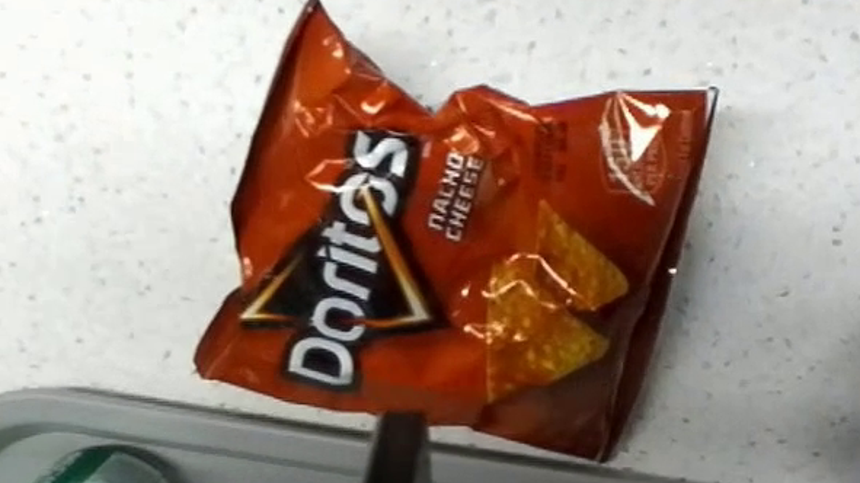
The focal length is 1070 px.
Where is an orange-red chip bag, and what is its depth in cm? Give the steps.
Pixel: (462, 250)
Opposite edges: (239, 182), (667, 288)
Span in the image = sqrt((667 - 239)^2 + (288 - 182)^2) = 441 px
Real span ≈ 13.2 cm
Depth = focal length * real span / span in the image = 1070 * 13.2 / 441 = 32.0 cm
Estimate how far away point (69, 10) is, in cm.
33.5
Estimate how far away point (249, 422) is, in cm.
36.7
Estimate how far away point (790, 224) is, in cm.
35.2
